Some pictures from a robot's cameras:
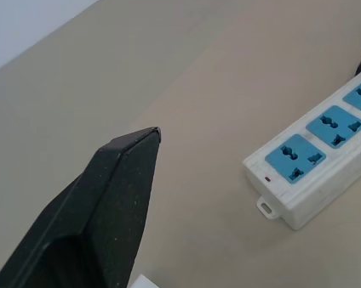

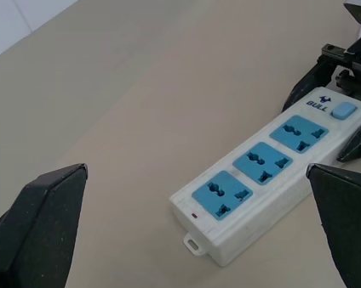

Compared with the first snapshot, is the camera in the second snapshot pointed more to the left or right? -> Right
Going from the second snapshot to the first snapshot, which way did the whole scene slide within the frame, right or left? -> Right
